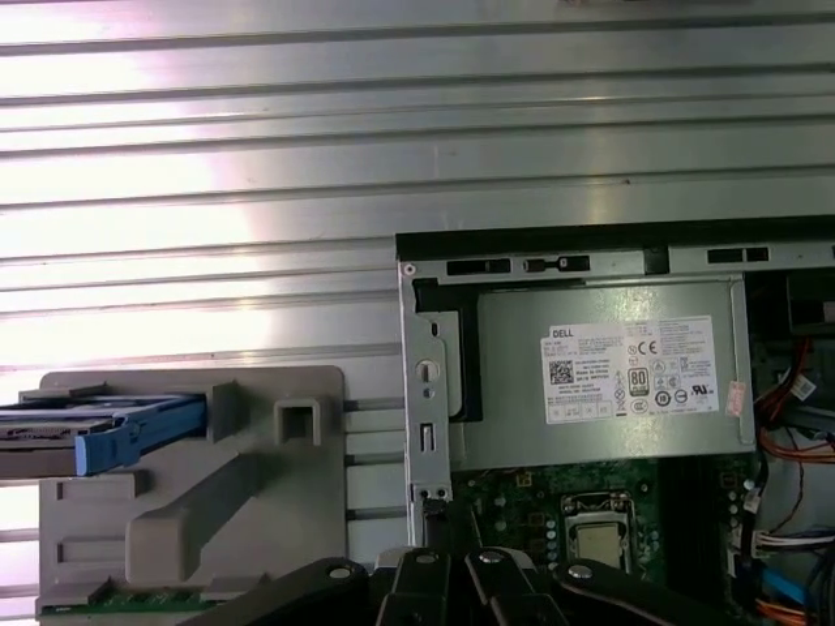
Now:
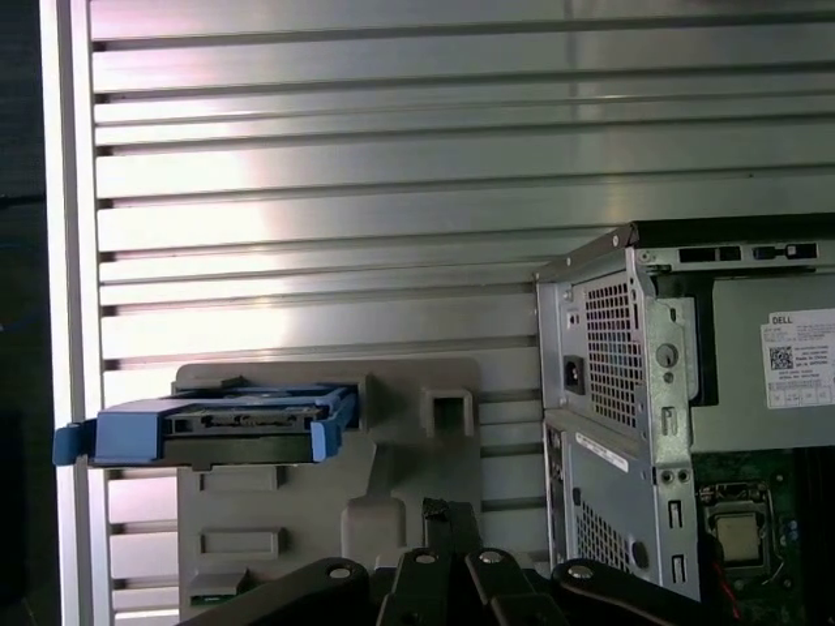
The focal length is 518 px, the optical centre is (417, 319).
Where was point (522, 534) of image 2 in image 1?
[388, 543]
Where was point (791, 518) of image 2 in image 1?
[653, 528]
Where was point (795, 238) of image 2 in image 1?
[567, 250]
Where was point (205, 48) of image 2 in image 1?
[73, 55]
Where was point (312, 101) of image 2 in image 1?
[181, 108]
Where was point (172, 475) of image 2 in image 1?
[35, 483]
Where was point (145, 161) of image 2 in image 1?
[12, 168]
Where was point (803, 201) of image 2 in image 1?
[677, 207]
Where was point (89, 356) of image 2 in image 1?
out of view
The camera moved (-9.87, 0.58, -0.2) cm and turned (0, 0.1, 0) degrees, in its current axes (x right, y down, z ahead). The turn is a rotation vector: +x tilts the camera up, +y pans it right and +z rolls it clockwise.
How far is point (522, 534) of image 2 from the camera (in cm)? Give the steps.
Same point in image 1: (388, 543)
Lens distortion: small
Without the rotation = (388, 543) rotated by (0, -0.1, 0) degrees = (387, 543)
Shift in x = 387 - 522 = -135 px
Pixels from centre = 387 - 417 = -30 px
Depth = (focal length * move right - pixels from centre * move ahead) / shift = (518 * (-9.87) - (-30) * (-0.2)) / (-135) = (-5112.66 - 6) / (-135) = -5118.66 / (-135) = 37.9 cm
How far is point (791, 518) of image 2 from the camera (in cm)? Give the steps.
Same point in image 1: (653, 528)
Lens distortion: small
Without the rotation = (653, 528) rotated by (0, -0.1, 0) degrees = (652, 528)
Shift in x = 652 - 791 = -139 px
Pixels from centre = 652 - 417 = 235 px
Depth = (focal length * move right - pixels from centre * move ahead) / shift = (518 * (-9.87) - 235 * (-0.2)) / (-139) = (-5112.66 - (-47)) / (-139) = -5065.66 / (-139) = 36.4 cm
